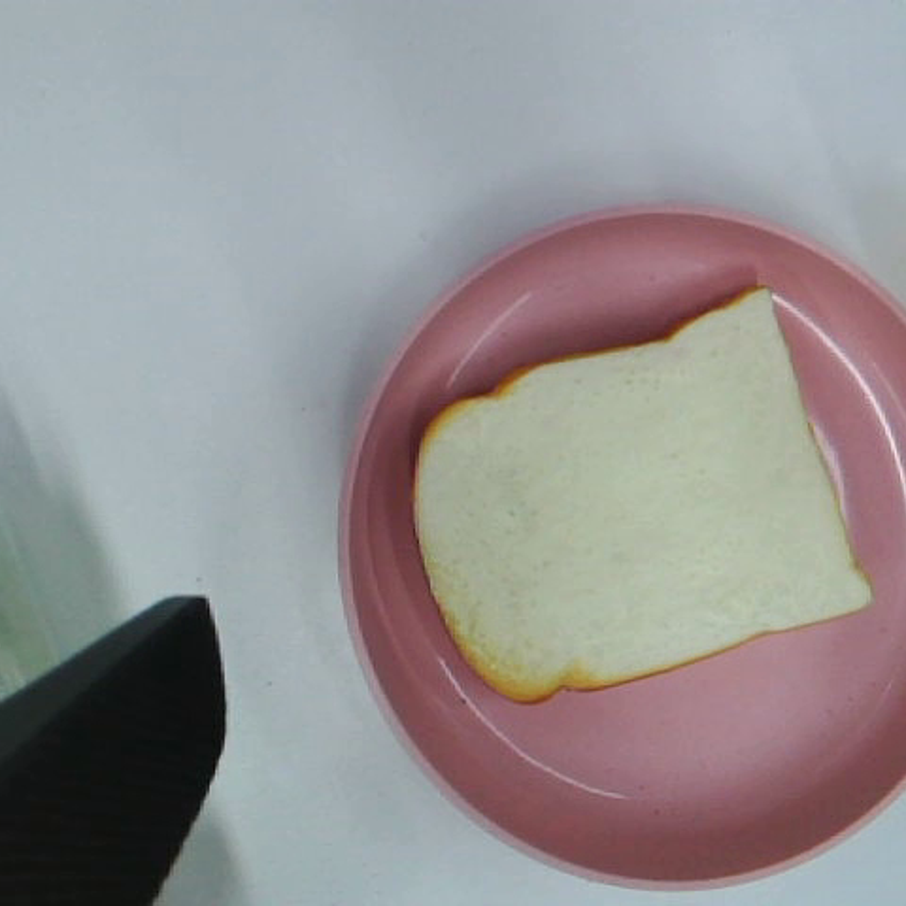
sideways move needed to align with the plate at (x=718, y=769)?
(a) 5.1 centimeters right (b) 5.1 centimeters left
(a) 5.1 centimeters right
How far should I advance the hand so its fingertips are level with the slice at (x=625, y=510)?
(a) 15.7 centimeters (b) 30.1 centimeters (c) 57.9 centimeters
(a) 15.7 centimeters
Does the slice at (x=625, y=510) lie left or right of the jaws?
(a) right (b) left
(a) right
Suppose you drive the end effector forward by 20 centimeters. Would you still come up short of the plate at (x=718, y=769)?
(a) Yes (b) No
(b) No
